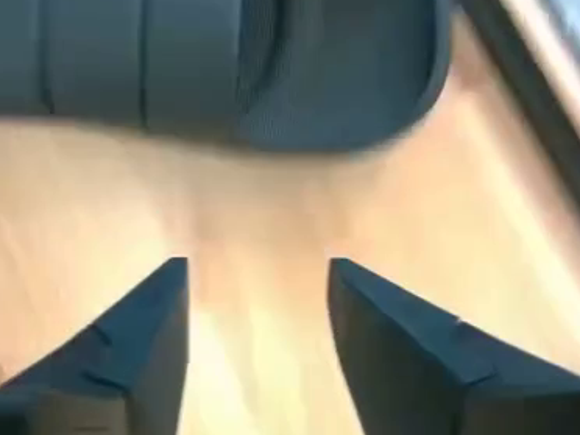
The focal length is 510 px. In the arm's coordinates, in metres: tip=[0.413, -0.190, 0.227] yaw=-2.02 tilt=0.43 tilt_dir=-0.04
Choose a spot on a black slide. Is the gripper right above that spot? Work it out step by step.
Black slide: at (70, 14)
Spot straight below the gripper: (302, 237)
Error right in the picture ≈ -0.077 m
Error up in the picture ≈ 0.085 m
Picture right, in the arm's axes = (cos(yaw), sin(yaw)) = (cos(-2.02), sin(-2.02)) = (-0.434, -0.901)
Picture up, in the arm's axes = (-sin(yaw), cos(yaw)) = (0.901, -0.434)
Move = error right × picture right + error up × picture up = -0.077 × (-0.434, -0.901) + 0.085 × (0.901, -0.434) = (0.110, 0.032) m
New position = tip + move = (0.413, -0.190) + (0.110, 0.032) = (0.523, -0.158) m
Length of the move = √(0.110² + 0.032²) = 0.115 m
Lined up (within 0.02 m)? 0.115 ≥ 0.02, so no
